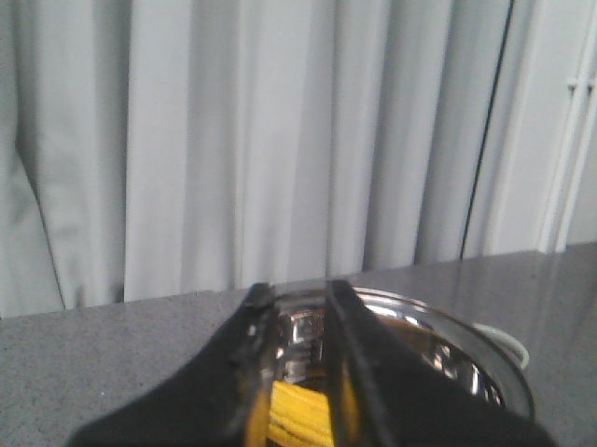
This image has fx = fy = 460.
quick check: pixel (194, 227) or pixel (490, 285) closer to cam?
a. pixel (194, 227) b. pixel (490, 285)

a

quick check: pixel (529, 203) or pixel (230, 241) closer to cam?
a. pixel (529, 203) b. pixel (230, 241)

b

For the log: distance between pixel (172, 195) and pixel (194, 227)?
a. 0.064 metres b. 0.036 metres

a

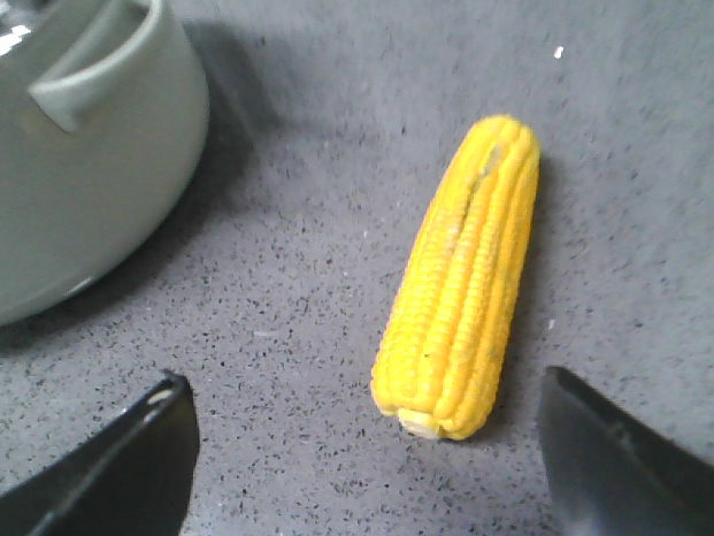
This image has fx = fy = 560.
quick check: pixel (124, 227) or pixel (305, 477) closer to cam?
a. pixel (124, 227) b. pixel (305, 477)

b

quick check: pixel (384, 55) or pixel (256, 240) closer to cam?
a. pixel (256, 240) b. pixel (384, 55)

a

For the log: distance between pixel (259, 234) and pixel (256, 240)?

0.005 metres.

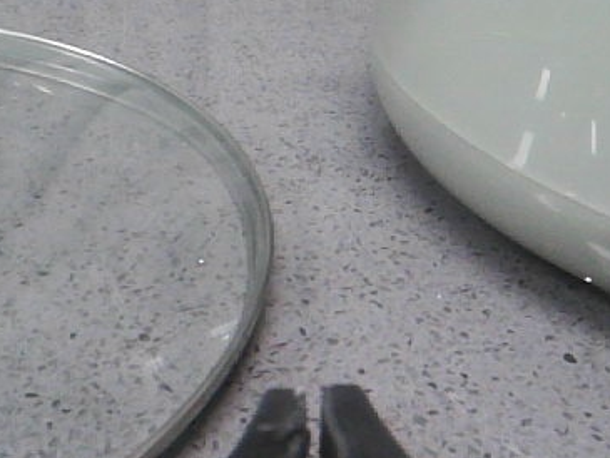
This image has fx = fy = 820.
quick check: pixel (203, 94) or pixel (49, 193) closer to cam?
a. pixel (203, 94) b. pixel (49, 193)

b

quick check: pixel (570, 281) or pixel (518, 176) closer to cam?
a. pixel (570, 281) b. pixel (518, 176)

b

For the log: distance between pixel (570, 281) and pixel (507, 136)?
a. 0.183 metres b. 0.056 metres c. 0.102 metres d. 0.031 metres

b

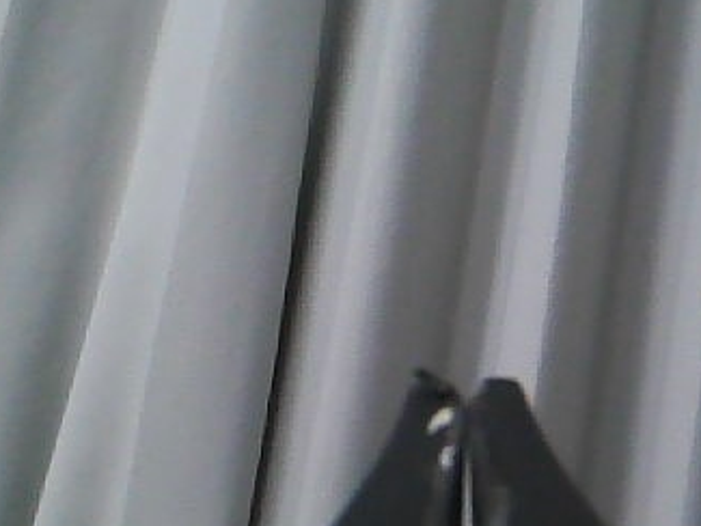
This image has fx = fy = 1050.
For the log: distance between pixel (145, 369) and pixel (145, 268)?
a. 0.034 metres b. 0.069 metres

b

